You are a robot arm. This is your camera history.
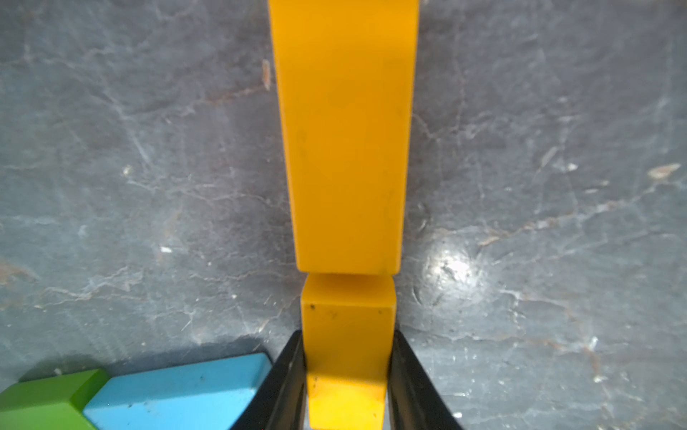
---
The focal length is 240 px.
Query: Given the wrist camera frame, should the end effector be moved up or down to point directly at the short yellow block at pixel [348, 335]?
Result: In my own camera frame, to point at the short yellow block at pixel [348, 335] I have to go up.
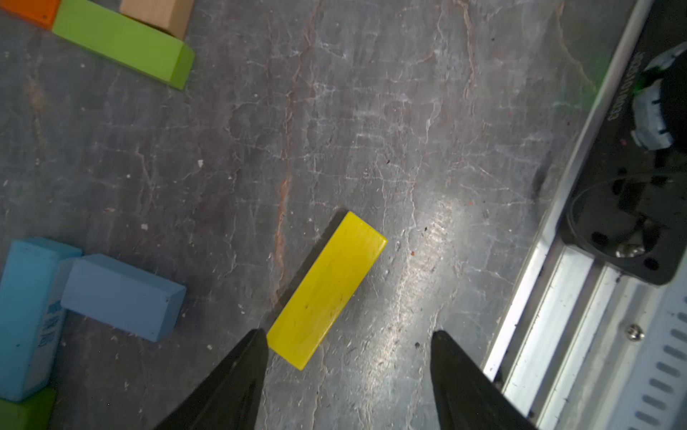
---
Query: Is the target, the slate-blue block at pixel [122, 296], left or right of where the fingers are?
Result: Compared with the jaws, the slate-blue block at pixel [122, 296] is off to the left.
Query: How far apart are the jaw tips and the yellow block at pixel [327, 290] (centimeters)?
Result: Distance from the fingertips to the yellow block at pixel [327, 290]: 4.6 cm.
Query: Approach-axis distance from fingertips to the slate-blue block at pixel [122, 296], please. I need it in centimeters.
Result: Projected onto the approach axis, the distance from the fingertips to the slate-blue block at pixel [122, 296] comes to 4.0 cm.
